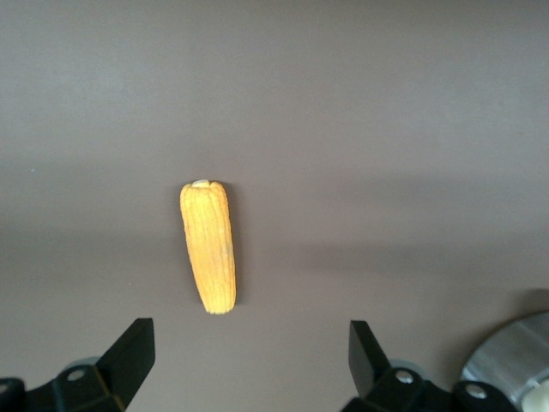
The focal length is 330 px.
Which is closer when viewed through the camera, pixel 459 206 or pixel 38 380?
pixel 459 206

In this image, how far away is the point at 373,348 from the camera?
0.123 meters

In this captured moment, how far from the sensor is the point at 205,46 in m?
0.350

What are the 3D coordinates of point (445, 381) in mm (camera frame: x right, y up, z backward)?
(231, -239, -450)

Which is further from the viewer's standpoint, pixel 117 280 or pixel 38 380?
pixel 38 380

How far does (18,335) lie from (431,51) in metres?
0.607

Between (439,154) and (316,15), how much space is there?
0.204 meters

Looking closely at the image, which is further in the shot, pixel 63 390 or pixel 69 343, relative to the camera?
pixel 69 343

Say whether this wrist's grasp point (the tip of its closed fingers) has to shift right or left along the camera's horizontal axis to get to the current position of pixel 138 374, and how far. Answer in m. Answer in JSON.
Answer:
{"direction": "left", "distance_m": 0.045}

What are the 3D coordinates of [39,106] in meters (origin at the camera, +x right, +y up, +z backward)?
(-0.261, 0.111, -0.363)

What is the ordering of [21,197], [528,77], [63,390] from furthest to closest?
[21,197], [528,77], [63,390]

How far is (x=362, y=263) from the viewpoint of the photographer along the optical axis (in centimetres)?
40.8

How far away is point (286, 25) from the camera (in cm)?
34.5

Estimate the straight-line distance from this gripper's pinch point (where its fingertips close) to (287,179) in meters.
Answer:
0.239

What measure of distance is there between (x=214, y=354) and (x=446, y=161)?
14.81 inches

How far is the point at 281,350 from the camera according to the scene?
436mm

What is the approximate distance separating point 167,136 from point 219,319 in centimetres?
23.6

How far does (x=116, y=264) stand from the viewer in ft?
1.334

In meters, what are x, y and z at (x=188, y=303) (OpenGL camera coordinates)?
(-0.112, -0.122, -0.420)

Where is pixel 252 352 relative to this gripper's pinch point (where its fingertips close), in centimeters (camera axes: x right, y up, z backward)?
(-2.1, -13.2, -27.3)

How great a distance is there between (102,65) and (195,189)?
0.550ft

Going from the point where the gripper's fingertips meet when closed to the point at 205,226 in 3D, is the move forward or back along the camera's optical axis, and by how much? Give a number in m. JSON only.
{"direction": "forward", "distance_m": 0.186}

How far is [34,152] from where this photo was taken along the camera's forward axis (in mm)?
374

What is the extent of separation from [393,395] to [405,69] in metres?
0.347

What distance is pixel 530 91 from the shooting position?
14.27 inches

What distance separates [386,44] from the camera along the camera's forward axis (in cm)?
35.0

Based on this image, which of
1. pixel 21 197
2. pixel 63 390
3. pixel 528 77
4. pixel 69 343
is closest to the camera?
pixel 63 390
